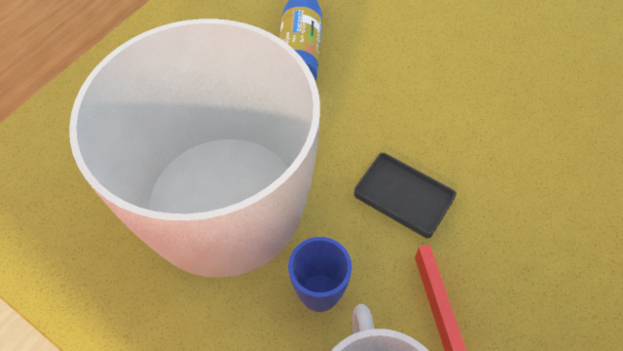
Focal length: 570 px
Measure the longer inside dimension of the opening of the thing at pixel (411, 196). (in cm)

7.9

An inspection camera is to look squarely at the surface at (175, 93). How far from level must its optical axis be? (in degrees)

6

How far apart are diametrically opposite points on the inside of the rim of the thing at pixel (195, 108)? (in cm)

17.1

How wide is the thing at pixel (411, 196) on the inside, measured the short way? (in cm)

5.0

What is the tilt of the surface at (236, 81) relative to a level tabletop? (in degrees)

84

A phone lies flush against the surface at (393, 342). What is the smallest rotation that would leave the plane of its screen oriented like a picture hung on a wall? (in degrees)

1

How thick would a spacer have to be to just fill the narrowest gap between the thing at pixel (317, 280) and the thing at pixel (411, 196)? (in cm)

7.8

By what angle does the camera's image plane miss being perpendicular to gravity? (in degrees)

31

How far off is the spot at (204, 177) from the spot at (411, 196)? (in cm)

19.9

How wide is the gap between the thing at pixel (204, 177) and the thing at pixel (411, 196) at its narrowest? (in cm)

4.6

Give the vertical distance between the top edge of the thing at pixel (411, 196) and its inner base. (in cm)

0.8

